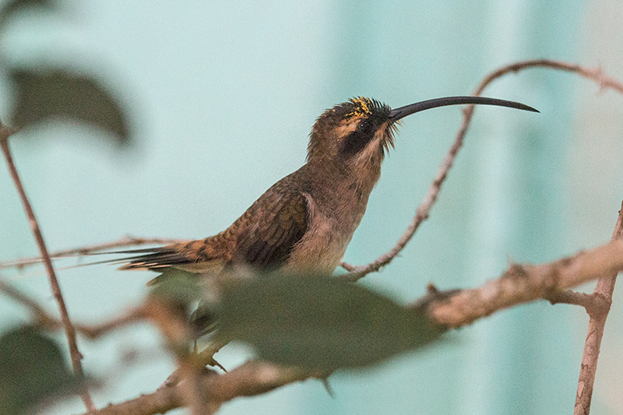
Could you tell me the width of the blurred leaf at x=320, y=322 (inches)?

Around 0.8in, I'd say.

